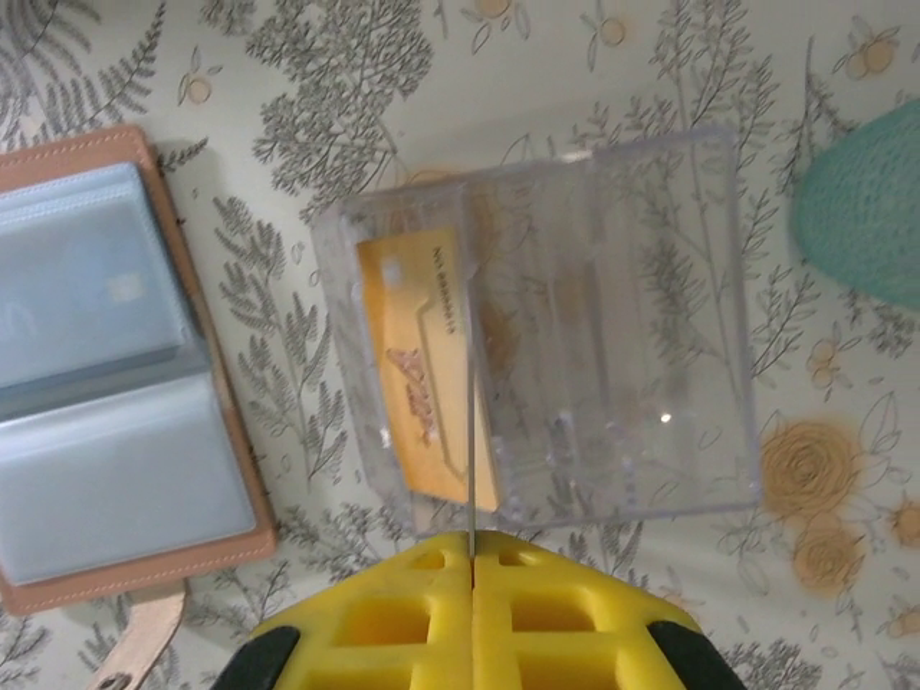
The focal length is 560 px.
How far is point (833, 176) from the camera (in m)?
0.175
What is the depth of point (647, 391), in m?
0.209
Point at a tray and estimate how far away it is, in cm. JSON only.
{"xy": [633, 332], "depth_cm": 20.4}
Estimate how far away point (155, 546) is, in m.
0.206
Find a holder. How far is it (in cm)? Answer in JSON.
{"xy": [117, 360], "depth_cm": 19.0}
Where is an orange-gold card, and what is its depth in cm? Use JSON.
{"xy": [424, 374], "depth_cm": 17.5}
